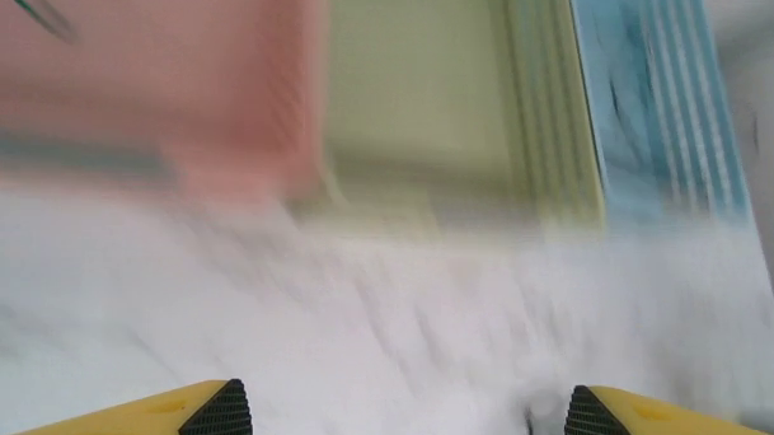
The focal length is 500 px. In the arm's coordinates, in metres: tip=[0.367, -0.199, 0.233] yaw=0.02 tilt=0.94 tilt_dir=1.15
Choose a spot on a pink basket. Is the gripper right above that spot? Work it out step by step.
Pink basket: at (173, 62)
Going straight down, the gripper lands at: (215, 412)
Gap right in the picture: about -0.052 m
Gap up in the picture: about 0.203 m
Picture right, in the arm's axes = (cos(yaw), sin(yaw)) = (cos(0.02), sin(0.02)) = (1.000, 0.020)
Picture up, in the arm's axes = (-sin(yaw), cos(yaw)) = (-0.020, 1.000)
Move = gap right * picture right + gap up * picture up = -0.052 * (1.000, 0.020) + 0.203 * (-0.020, 1.000) = (-0.056, 0.202) m
New position = tip + move = (0.367, -0.199) + (-0.056, 0.202) = (0.311, 0.003) m
Distance to move = sqrt((-0.056)^2 + 0.202^2) = 0.210 m
Lined up (within 0.02 m)? 0.210 >= 0.02, so no
